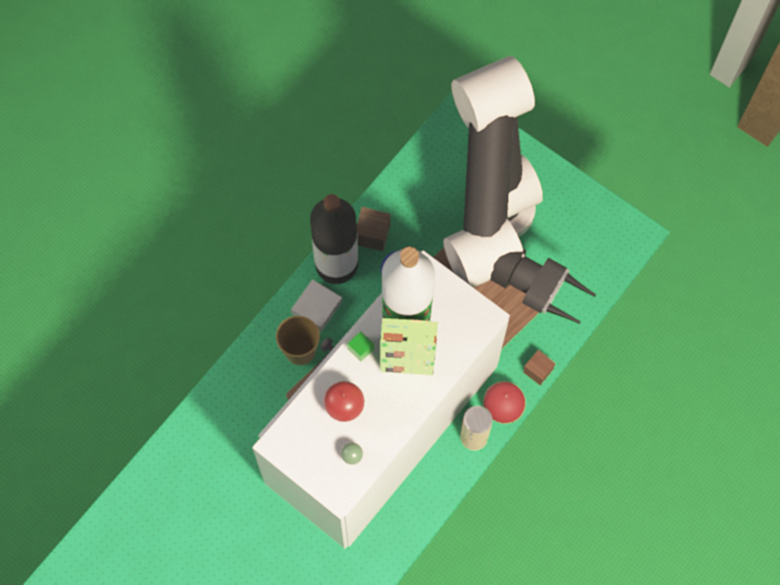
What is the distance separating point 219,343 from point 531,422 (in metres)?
0.78

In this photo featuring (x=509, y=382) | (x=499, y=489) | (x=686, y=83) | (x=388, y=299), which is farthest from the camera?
(x=686, y=83)

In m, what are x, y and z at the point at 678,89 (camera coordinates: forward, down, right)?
(3.764, -0.533, 0.756)

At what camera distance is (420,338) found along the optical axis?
2392mm

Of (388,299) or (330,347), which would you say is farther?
(330,347)

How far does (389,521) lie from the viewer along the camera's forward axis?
2742mm

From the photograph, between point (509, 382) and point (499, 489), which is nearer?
point (509, 382)

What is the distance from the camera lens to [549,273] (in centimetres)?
268.4

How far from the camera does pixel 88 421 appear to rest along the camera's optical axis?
3438 millimetres

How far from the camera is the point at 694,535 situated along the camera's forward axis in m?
3.35

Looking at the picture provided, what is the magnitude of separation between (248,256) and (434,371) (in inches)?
45.09

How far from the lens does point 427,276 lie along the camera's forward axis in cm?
234.9

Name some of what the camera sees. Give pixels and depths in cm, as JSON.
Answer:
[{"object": "bottle", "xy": [408, 286], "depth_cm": 233.9}, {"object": "box", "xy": [317, 304], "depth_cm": 286.5}]

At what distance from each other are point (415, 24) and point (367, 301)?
46.83 inches

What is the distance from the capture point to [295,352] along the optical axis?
9.370 feet

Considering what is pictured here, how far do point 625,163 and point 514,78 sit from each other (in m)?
1.14

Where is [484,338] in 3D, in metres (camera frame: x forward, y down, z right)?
(2.579, 0.083, 0.169)

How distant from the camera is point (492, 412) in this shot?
2.76 meters
